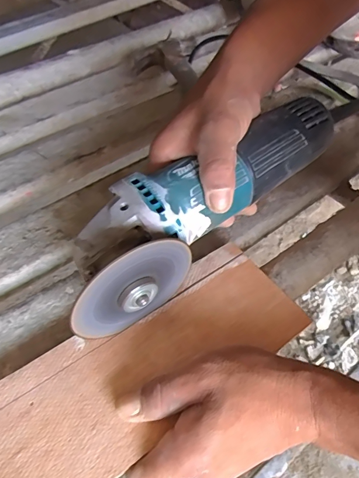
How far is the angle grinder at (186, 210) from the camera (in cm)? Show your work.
Endpoints: (72, 331), (316, 100)
True size ≈ 26.6 cm
Apparent size = √((316 − 72)² + (331 − 100)²) = 336 px
Focal length ≈ 370 px
Depth = focal length × true size / apparent size = 370 × 26.6 / 336 = 29.3 cm
